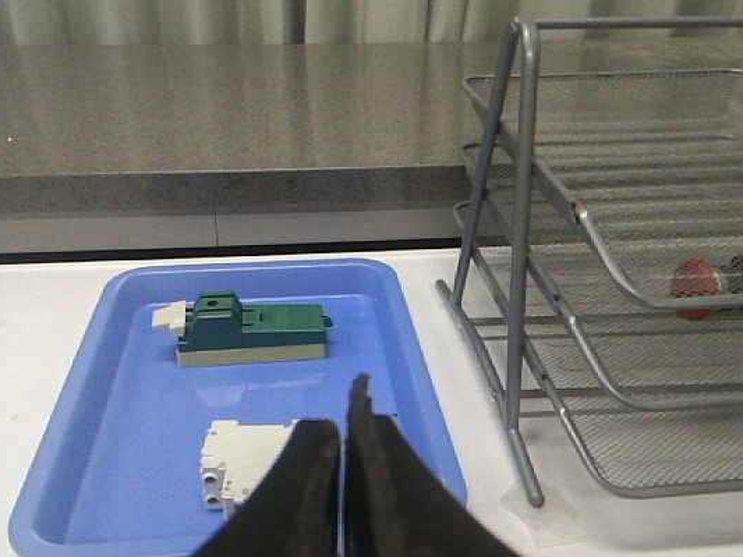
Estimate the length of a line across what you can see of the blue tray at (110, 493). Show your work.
True size ≈ 26.5 cm
Edge pixels: (45, 434), (423, 361)
Size in pixels = sqrt((423 - 45)^2 + (434 - 361)^2) = 385 px
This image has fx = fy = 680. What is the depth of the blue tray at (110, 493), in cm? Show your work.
Distance = focal length * true size / size in pixels = 680 * 26.5 / 385 = 46.8 cm
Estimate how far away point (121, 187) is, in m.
0.670
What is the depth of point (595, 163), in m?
0.515
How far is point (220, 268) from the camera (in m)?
0.637
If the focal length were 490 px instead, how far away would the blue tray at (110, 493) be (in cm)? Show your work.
Distance = focal length * true size / size in pixels = 490 * 26.5 / 385 = 33.7 cm
